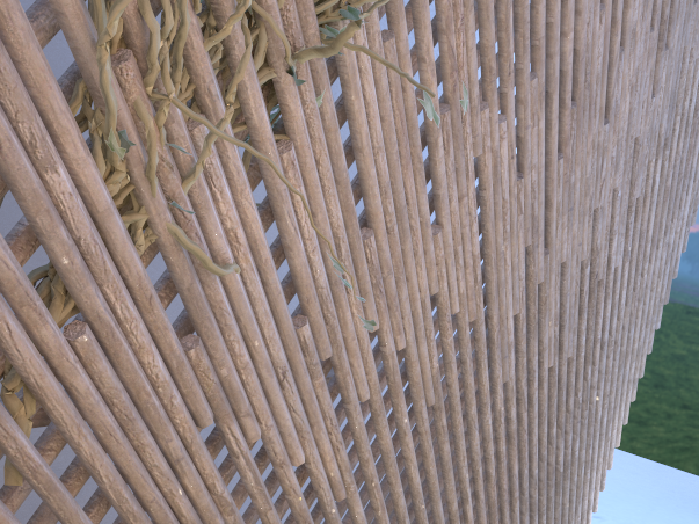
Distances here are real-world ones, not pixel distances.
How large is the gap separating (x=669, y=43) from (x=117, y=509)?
2.56m

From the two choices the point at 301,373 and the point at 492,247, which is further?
the point at 492,247

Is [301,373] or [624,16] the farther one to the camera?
[624,16]

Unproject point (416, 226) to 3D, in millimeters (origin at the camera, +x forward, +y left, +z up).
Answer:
(2036, -132, 61)

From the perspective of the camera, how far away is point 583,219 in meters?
3.06

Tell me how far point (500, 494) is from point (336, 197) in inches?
67.2

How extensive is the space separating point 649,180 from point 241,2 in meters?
2.55

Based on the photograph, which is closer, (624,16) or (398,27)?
(398,27)

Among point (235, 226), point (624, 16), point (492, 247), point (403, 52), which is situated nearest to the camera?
point (235, 226)

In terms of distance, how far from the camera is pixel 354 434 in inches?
79.9

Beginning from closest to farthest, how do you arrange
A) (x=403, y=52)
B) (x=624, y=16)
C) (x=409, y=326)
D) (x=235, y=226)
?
1. (x=235, y=226)
2. (x=403, y=52)
3. (x=409, y=326)
4. (x=624, y=16)

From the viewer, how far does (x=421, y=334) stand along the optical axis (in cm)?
218

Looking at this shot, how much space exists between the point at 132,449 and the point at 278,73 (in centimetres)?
57

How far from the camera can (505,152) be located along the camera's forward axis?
236cm

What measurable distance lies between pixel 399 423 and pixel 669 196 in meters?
2.20

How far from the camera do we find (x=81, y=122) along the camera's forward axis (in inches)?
50.1

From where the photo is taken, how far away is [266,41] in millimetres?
1497

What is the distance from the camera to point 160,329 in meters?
1.38

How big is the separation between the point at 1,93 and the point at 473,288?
145 centimetres

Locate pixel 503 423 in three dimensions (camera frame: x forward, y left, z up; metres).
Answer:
(2.88, -0.46, -0.46)

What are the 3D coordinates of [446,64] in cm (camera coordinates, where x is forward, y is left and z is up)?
(202, -18, 33)

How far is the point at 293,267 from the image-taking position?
168 cm

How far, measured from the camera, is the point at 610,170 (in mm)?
3166
